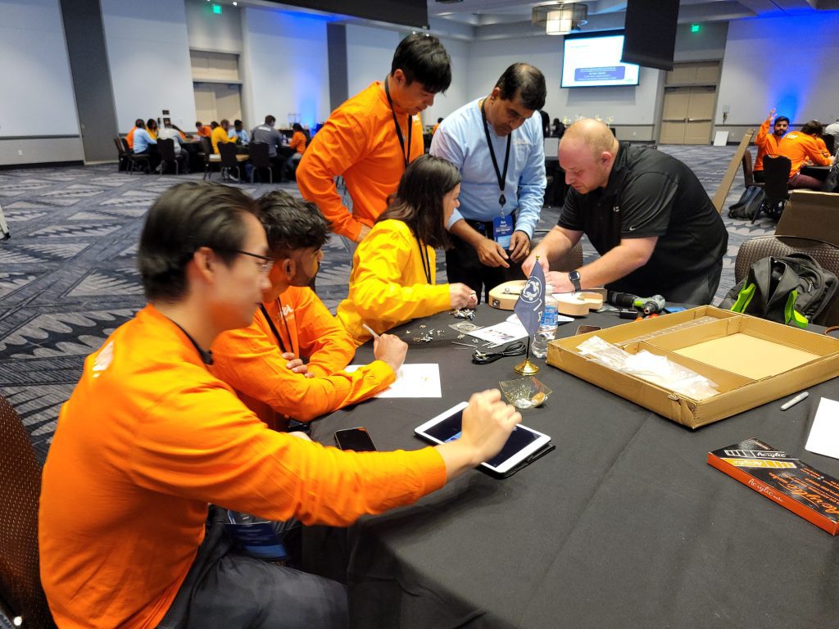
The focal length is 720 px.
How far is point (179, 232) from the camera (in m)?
1.184
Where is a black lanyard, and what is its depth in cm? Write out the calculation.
Position in the image: (496, 162)
Edges: (485, 100), (502, 208)
Size in the image = √((502 − 485)² + (208 − 100)²) = 109 px
Real size ≈ 43.1 cm
Depth = focal length × real size / size in the image = 720 × 43.1 / 109 = 284.7 cm
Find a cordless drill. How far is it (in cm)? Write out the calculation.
Position in the image: (637, 302)
Edges: (606, 297), (664, 306)
Size in the image = √((664 − 606)² + (306 − 297)²) = 59 px
Real size ≈ 17.1 cm
Depth = focal length × real size / size in the image = 720 × 17.1 / 59 = 208.7 cm
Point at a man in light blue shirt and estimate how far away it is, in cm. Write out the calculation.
Position in the image: (495, 178)
Edges: (485, 300), (510, 66)
Size in the image = √((510 − 485)² + (300 − 66)²) = 235 px
Real size ≈ 92.3 cm
Depth = focal length × real size / size in the image = 720 × 92.3 / 235 = 282.8 cm
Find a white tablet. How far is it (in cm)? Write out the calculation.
Position in the image: (497, 462)
Edges: (417, 427), (541, 449)
Size in the image = √((541 − 417)² + (449 − 427)²) = 126 px
Real size ≈ 25.2 cm
Depth = focal length × real size / size in the image = 720 × 25.2 / 126 = 144.0 cm
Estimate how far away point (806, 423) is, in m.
1.493
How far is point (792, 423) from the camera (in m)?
1.491
